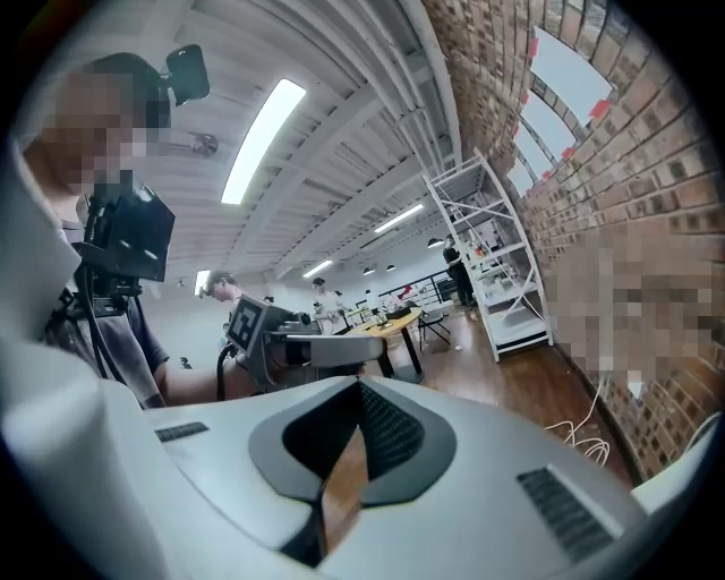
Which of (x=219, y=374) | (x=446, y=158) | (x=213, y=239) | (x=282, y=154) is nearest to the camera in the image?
(x=219, y=374)

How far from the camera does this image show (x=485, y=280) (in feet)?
4.967

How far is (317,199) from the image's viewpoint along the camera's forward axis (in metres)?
2.705

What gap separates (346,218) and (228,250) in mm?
2496

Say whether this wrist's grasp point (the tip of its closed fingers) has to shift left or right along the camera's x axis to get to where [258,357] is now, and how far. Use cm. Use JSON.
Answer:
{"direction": "left", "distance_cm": 10.6}

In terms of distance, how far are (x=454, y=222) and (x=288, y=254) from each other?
3946 millimetres

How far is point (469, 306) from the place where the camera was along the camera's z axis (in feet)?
10.337

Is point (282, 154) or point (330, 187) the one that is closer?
point (282, 154)

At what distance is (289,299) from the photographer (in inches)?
175.38

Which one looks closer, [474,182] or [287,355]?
[287,355]

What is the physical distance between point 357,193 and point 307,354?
130.89 inches

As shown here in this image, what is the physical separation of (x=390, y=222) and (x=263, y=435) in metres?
3.849

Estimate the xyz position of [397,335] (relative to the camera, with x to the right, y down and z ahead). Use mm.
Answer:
(726, 966, 3315)

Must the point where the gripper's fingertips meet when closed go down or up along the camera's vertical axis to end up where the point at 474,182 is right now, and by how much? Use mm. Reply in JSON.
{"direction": "up", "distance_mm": 1297}

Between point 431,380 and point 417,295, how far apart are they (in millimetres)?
2591

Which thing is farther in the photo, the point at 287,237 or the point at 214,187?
the point at 287,237

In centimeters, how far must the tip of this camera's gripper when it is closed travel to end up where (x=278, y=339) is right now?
10.1

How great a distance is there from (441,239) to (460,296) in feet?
5.542

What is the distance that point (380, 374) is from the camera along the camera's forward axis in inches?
81.80

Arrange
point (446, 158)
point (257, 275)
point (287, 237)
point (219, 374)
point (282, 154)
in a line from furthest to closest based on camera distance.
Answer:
point (257, 275) > point (287, 237) > point (446, 158) > point (282, 154) > point (219, 374)

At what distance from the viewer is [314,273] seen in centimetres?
462.8

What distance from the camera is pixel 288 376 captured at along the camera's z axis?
16.8 centimetres

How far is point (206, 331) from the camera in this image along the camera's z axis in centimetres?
303.1

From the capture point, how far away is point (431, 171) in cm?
237.5

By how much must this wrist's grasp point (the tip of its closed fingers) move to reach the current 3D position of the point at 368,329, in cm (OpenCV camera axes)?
(8.9, 38.3, 166.2)

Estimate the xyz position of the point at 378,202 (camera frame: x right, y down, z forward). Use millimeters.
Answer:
(329, -1575, 2922)

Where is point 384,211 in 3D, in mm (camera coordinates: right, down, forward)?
(545, -1774, 3718)
